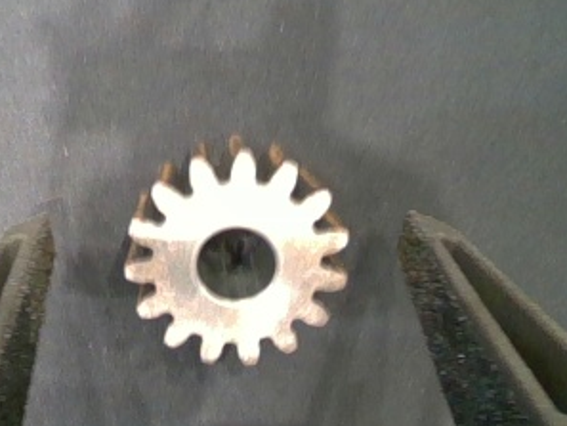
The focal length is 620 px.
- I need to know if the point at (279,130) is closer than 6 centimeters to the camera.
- no
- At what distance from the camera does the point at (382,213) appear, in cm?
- 14.5 centimeters
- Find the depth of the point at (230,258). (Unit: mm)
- 135 millimeters
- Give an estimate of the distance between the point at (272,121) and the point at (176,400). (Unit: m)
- 0.071 meters
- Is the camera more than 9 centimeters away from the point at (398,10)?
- yes
